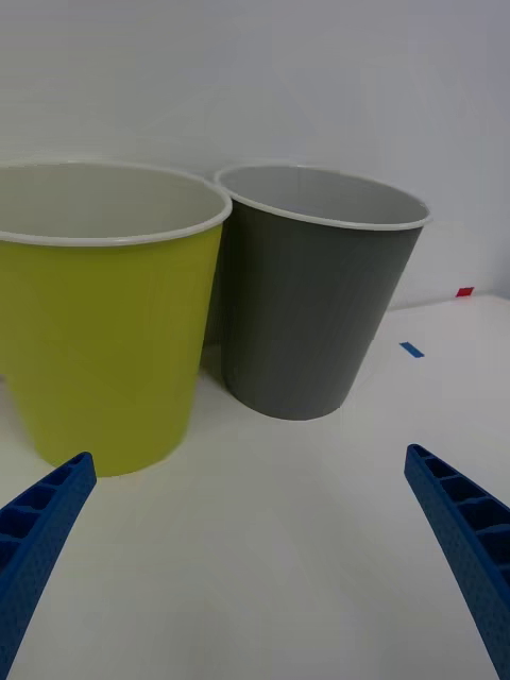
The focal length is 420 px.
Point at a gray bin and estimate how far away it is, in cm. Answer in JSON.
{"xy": [303, 279], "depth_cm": 35.4}
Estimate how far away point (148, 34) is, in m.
0.354
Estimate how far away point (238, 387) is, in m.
0.468
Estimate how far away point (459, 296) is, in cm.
78.0
